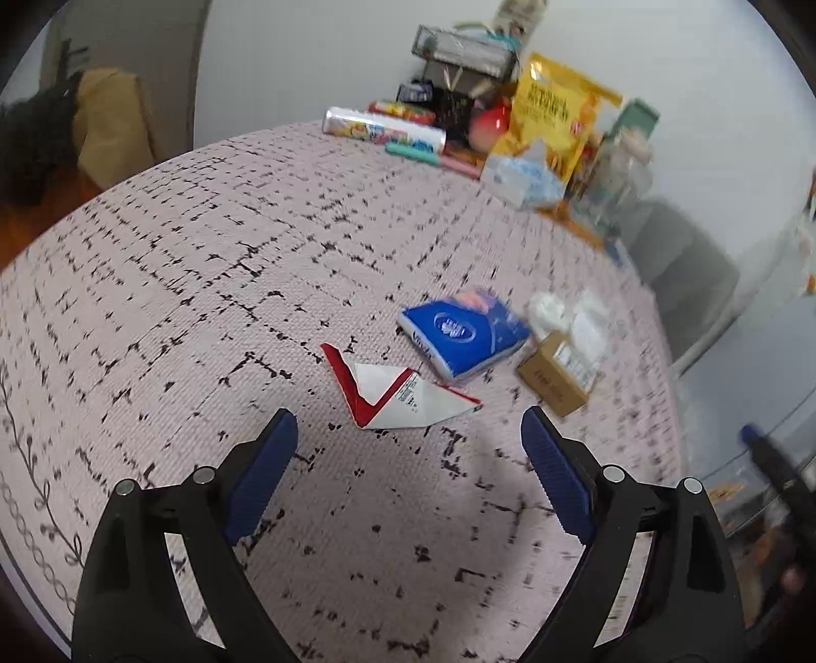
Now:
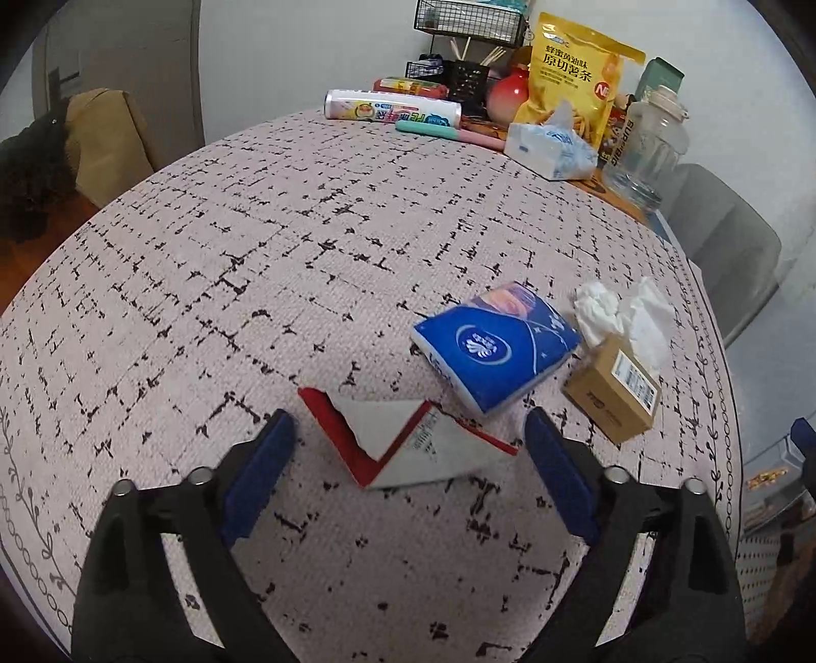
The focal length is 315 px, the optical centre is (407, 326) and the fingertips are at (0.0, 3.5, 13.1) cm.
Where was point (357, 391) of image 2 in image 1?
[355, 357]
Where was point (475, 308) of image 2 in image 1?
[447, 303]
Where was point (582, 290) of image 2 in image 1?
[535, 299]
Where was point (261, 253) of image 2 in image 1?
[273, 246]
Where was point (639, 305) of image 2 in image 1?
[580, 311]
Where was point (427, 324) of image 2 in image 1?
[411, 311]
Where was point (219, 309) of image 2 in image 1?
[238, 287]
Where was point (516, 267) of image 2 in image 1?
[481, 278]
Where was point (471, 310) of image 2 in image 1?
[445, 305]
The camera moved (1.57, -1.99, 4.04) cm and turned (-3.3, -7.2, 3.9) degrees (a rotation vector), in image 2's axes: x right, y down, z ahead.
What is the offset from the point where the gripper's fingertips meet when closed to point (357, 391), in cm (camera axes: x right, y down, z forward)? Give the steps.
Match in image 1: (355, 357)
Lens distortion: small
Corrected for the turn = (355, 357) rotated by (3.3, 7.2, -3.9) degrees = (397, 341)
Parallax in y = 341 - 391 = -50 px
Pixels from centre = 341 - 326 = 15 px
Depth = (focal length * move down - pixels from centre * move ahead) / parallax = (315 * (-1.99) - 15 * 4.04) / (-50) = (-626.85 - 60.6) / (-50) = -687.45 / (-50) = 13.7 cm
Right of the camera = (x - centre x) * depth / focal length = (357 - 407) * 13.7 / 315 = -2.2 cm
Down from the camera = (y - centre y) * depth / focal length = (391 - 326) * 13.7 / 315 = 2.8 cm
Offset = (right, down, depth) - fingertips = (-2.2, 2.8, 13.7) - (0.0, 3.5, 13.1) = (-2.2, -0.7, 0.6) cm
Would the fingertips close on that exact spot? maybe
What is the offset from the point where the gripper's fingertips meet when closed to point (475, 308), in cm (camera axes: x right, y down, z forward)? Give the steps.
Match in image 1: (447, 303)
Lens distortion: small
Corrected for the turn = (447, 303) rotated by (3.3, 7.2, -3.9) degrees = (486, 280)
Parallax in y = 280 - 308 = -28 px
Pixels from centre = 280 - 326 = -46 px
Depth = (focal length * move down - pixels from centre * move ahead) / parallax = (315 * (-1.99) - (-46) * 4.04) / (-28) = (-626.85 - (-185.84)) / (-28) = -441.01 / (-28) = 15.8 cm
Right of the camera = (x - centre x) * depth / focal length = (475 - 407) * 15.8 / 315 = 3.4 cm
Down from the camera = (y - centre y) * depth / focal length = (308 - 326) * 15.8 / 315 = -0.9 cm
Offset = (right, down, depth) - fingertips = (3.4, -0.9, 15.8) - (0.0, 3.5, 13.1) = (3.4, -4.4, 2.7) cm
Would the fingertips close on that exact spot? no
